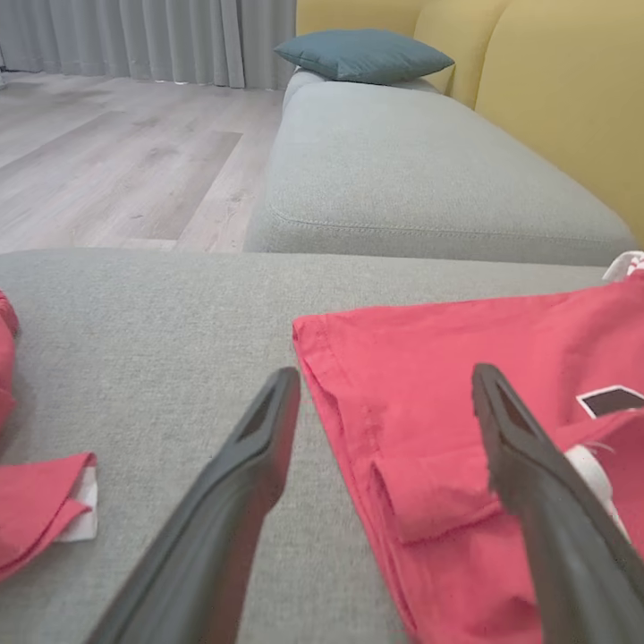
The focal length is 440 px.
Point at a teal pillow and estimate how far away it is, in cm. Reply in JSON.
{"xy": [373, 56], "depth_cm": 144.6}
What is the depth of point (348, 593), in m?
0.159
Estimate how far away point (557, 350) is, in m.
0.264
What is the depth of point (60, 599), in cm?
14.8
